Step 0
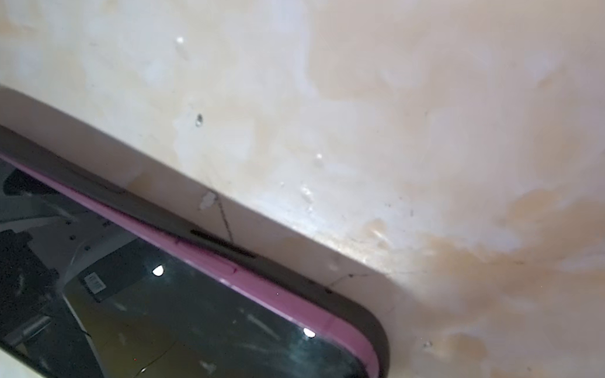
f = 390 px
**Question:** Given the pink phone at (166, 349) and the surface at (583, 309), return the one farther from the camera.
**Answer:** Of the pair the pink phone at (166, 349) and the surface at (583, 309), the one farther out is the pink phone at (166, 349).

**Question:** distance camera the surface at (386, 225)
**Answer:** The surface at (386, 225) appears at a camera distance of 97 mm.

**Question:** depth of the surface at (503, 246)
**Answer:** The depth of the surface at (503, 246) is 85 mm.

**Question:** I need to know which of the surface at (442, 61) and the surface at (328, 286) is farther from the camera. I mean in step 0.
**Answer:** Comparing the surface at (328, 286) and the surface at (442, 61), the more distant object is the surface at (328, 286).

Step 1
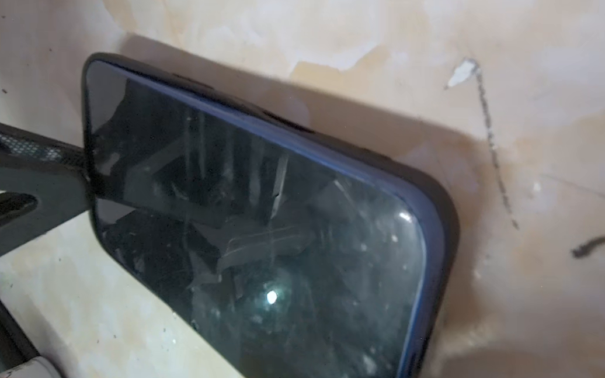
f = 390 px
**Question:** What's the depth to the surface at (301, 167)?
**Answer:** Measured from the camera, the surface at (301, 167) is 91 mm away.

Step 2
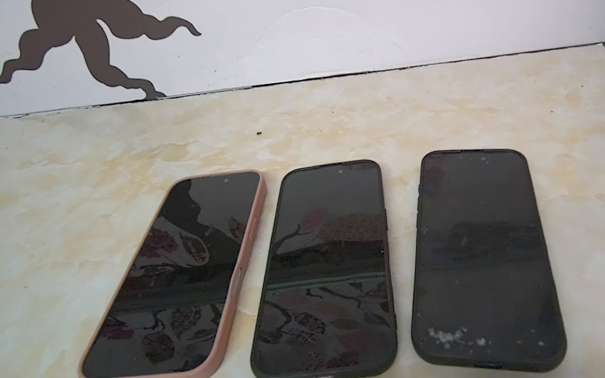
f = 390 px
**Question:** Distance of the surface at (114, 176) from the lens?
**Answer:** The depth of the surface at (114, 176) is 371 mm.

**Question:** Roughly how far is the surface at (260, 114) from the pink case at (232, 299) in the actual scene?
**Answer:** Taking depth into account, the surface at (260, 114) and the pink case at (232, 299) are 209 mm apart.

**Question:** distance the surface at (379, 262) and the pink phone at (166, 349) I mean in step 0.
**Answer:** The 3D distance between the surface at (379, 262) and the pink phone at (166, 349) comes to 67 mm.

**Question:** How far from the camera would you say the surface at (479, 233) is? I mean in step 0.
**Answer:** Along the camera's viewing axis, the surface at (479, 233) is 87 mm out.

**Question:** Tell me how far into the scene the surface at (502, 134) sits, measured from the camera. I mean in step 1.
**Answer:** The surface at (502, 134) has a depth from the camera of 75 mm.

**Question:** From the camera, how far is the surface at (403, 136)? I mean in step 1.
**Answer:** From where the picture was taken, the surface at (403, 136) is about 91 mm away.

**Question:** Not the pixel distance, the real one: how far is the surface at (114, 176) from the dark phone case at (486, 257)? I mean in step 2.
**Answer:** distance from the surface at (114, 176) to the dark phone case at (486, 257) is roughly 309 mm

